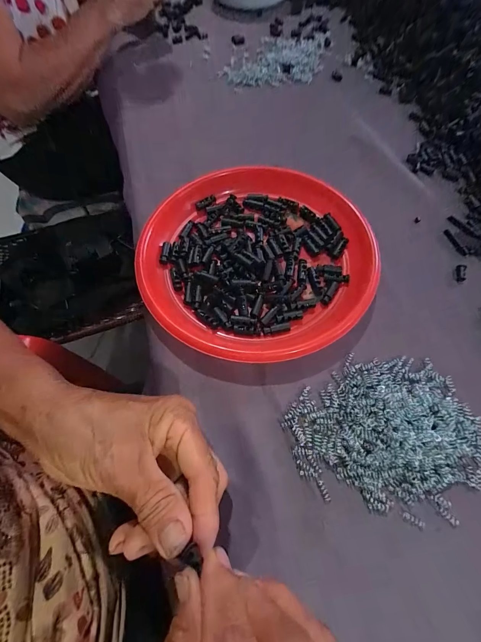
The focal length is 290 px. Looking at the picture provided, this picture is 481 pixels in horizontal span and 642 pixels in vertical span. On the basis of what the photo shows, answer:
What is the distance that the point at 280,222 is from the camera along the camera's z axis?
317mm

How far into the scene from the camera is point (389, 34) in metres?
0.463

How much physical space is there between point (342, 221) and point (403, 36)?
39.7cm

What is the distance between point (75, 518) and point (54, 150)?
2.073 feet

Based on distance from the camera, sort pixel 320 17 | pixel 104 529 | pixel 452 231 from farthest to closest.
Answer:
pixel 320 17 > pixel 452 231 > pixel 104 529

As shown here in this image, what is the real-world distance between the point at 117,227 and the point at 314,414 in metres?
0.461

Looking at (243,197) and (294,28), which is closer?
(243,197)

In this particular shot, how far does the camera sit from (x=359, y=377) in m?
0.243

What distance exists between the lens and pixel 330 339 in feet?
0.793

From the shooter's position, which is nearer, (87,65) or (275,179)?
(275,179)

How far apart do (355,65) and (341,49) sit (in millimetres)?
61

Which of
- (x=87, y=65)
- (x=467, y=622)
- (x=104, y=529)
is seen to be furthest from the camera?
(x=87, y=65)

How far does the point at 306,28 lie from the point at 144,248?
0.561 m

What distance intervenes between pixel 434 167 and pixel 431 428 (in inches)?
12.48

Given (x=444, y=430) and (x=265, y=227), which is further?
(x=265, y=227)

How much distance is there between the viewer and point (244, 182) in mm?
334

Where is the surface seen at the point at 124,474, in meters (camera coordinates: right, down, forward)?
(-0.059, 0.078, 0.148)

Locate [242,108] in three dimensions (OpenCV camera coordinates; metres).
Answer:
(0.004, -0.375, 0.511)

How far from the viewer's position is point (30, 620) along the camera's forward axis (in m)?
0.175

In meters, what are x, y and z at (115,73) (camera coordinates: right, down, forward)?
(-0.196, -0.388, 0.453)

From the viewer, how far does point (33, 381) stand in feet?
0.590

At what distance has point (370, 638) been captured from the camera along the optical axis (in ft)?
0.577

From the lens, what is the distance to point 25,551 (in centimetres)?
18.6
